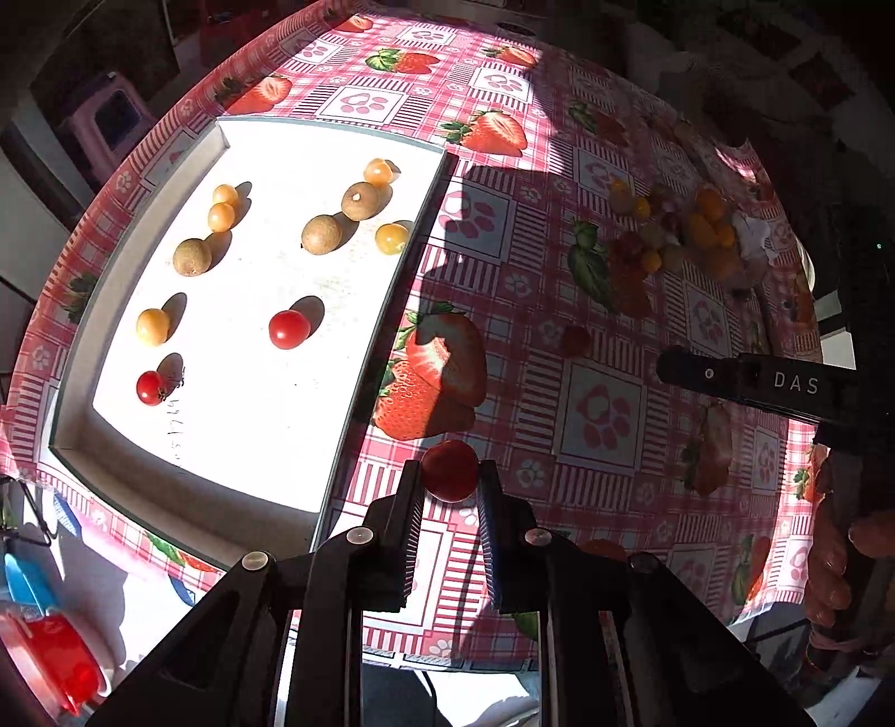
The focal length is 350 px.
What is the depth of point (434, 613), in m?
0.17
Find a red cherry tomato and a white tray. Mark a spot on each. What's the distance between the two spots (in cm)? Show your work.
Red cherry tomato: pixel (448, 465), depth ≈ 11.7 cm
White tray: pixel (228, 468), depth ≈ 16.4 cm
Offset across the image ≈ 12.9 cm
Depth offset = 16.4 - 11.7 = 4.7 cm
Total distance = sqrt(offset across the image^2 + depth offset^2) = sqrt(12.9^2 + 4.7^2) = 13.7 cm
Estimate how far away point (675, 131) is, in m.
0.36
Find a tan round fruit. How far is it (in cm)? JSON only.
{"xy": [194, 253], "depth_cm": 16.4}
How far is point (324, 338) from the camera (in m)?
0.19
